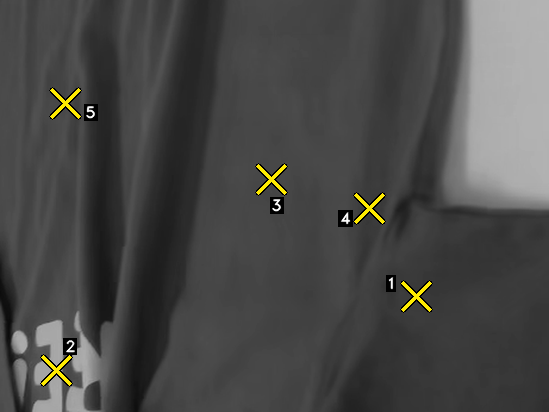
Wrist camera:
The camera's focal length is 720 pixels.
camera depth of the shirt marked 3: 28.0 cm
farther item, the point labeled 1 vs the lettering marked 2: the lettering marked 2
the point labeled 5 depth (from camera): 41.5 cm
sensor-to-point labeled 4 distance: 24.9 cm
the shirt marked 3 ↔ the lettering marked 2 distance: 18.5 cm
